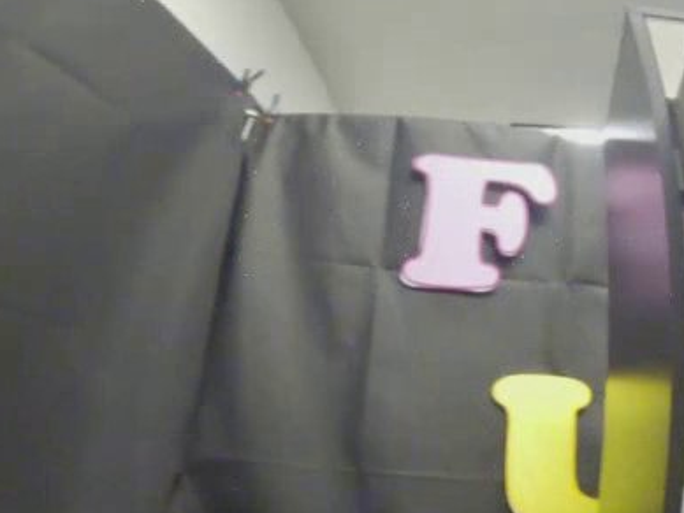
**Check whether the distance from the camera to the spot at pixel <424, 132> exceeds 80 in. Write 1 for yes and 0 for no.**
0

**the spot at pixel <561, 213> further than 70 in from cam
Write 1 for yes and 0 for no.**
0

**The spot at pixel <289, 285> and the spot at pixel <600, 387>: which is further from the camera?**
The spot at pixel <289, 285>.

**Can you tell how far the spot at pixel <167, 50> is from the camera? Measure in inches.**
42.7 in.

